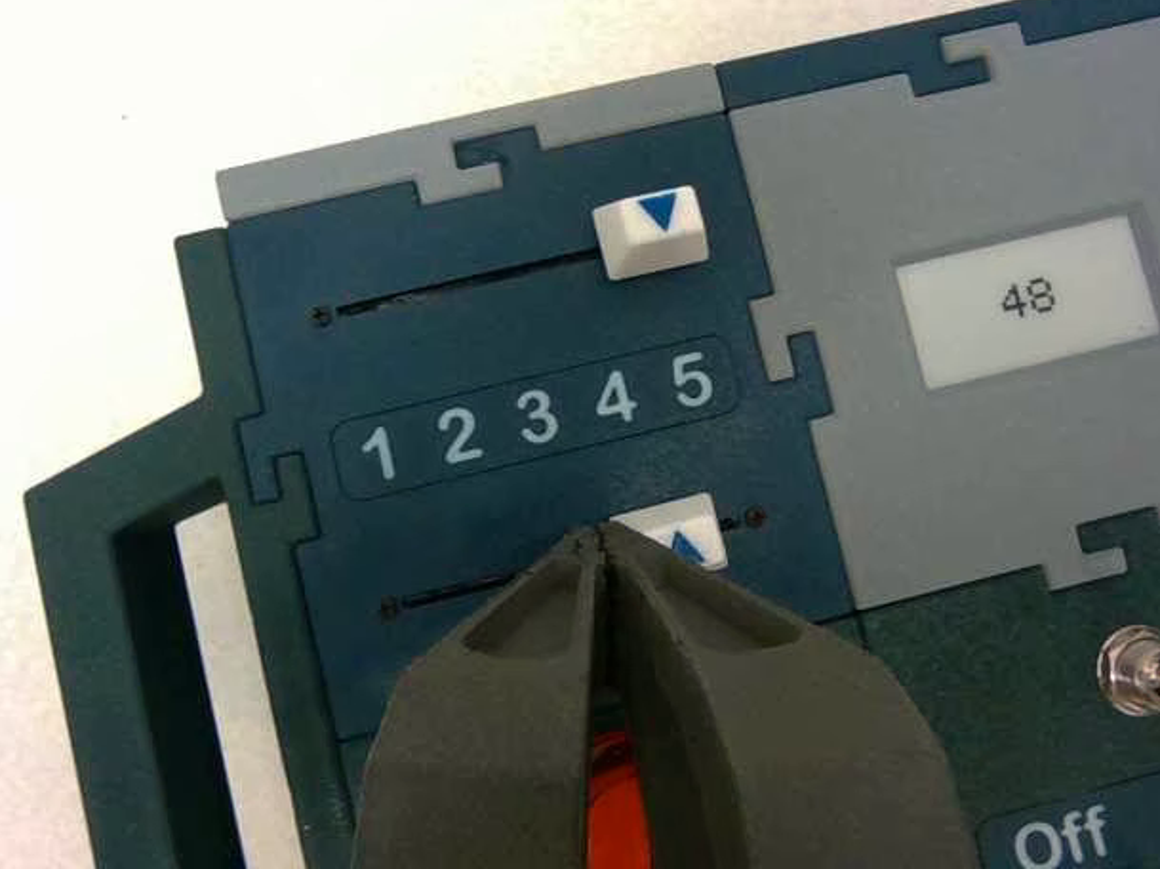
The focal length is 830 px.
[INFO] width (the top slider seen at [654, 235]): 1.9 cm
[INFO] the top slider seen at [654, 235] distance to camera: 14.4 cm
